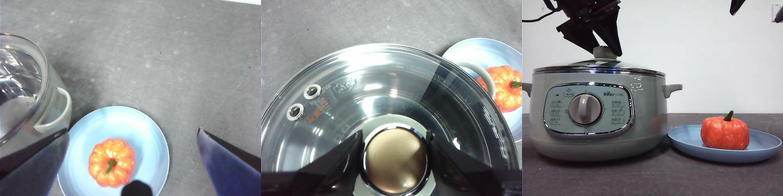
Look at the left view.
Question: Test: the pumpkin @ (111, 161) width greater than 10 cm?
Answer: No

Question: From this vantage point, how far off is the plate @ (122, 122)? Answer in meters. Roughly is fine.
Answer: Around 0.39 m.

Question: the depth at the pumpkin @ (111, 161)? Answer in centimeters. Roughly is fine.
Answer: It's roughly 29 cm from the lens.

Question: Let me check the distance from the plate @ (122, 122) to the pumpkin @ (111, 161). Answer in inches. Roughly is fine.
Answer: Straight line: 4 in.

